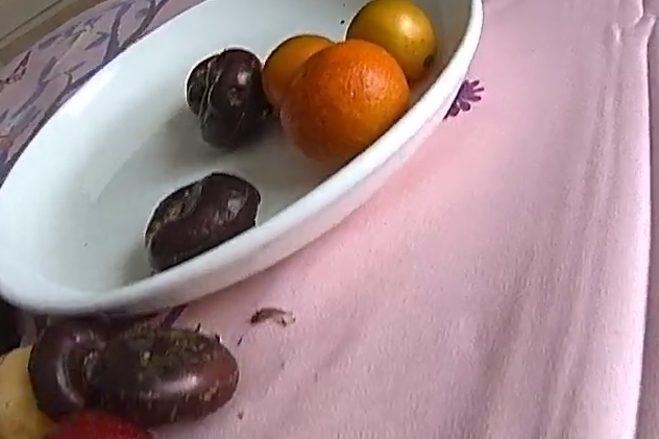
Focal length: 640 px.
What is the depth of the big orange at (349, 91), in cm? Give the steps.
Actual size ~ 4.6 cm
Edges: (295, 146), (388, 53)
Size in pixels = sqrt((388 - 295)**2 + (146 - 53)**2) = 132 px
Depth = focal length * actual size / size in pixels = 640 * 4.6 / 132 = 22.3 cm
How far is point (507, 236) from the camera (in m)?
0.191
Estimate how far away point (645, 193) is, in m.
0.175
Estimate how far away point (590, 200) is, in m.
0.184
